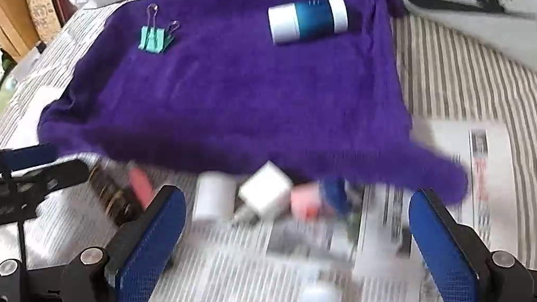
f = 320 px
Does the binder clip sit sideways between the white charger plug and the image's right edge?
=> no
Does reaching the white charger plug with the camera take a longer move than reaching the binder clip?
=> no
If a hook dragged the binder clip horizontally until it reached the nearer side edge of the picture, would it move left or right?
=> left
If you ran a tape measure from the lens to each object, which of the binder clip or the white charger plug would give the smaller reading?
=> the white charger plug
